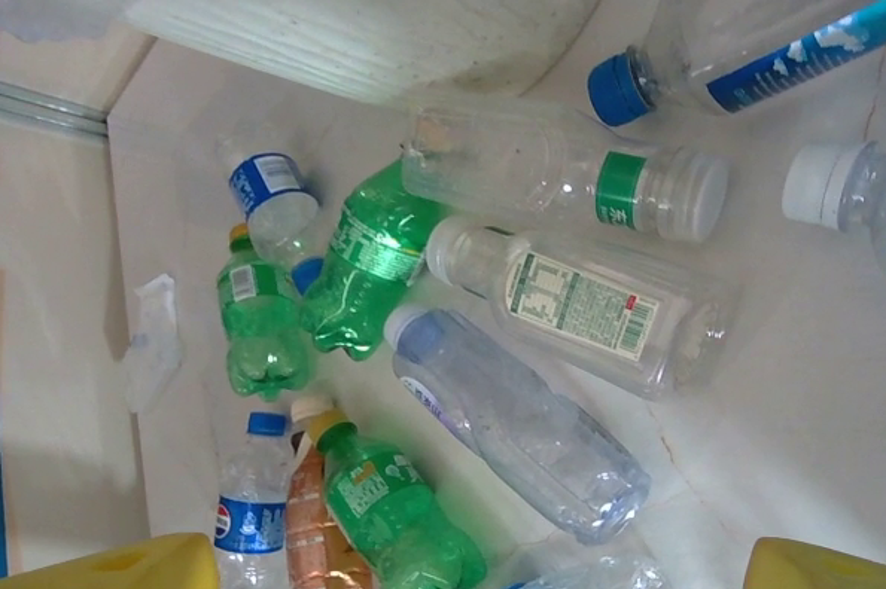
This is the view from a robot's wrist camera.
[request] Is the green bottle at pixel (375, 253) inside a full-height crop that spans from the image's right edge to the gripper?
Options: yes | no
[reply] no
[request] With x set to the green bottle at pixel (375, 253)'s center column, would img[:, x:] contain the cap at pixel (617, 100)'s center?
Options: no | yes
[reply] yes
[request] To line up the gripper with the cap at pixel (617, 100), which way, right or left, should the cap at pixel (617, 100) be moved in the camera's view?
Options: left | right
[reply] left
